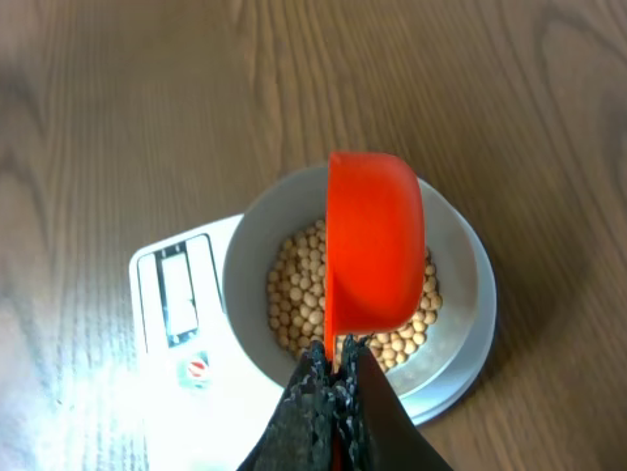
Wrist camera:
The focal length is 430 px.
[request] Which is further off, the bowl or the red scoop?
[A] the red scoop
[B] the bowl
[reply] [B] the bowl
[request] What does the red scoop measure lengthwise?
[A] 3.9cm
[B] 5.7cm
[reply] [B] 5.7cm
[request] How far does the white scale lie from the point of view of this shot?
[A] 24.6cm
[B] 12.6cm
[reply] [A] 24.6cm
